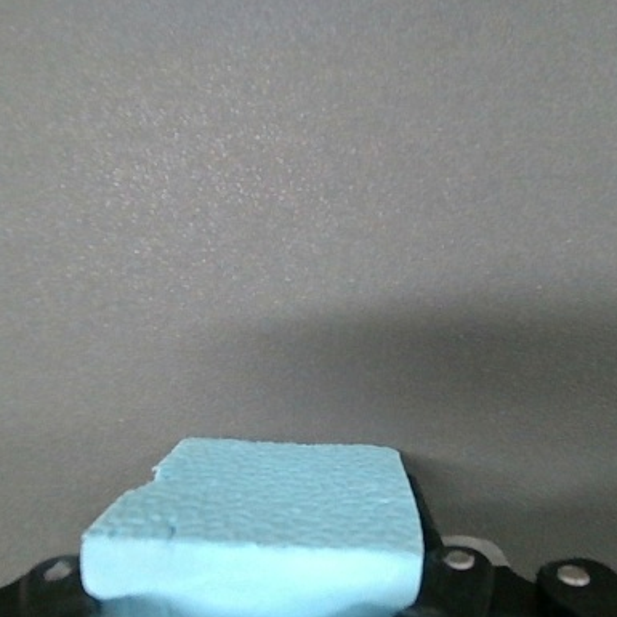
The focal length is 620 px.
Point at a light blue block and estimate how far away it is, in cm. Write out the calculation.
Location: (265, 556)
Edge pixels: (82, 557), (422, 557)
Size in the image = 422 - 82 = 340 px
Physical size ≈ 5.4 cm
Depth = focal length · physical size / size in the image = 620 · 5.4 / 340 = 9.8 cm
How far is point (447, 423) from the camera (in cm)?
15.1
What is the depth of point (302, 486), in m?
0.124
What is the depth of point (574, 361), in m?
0.148
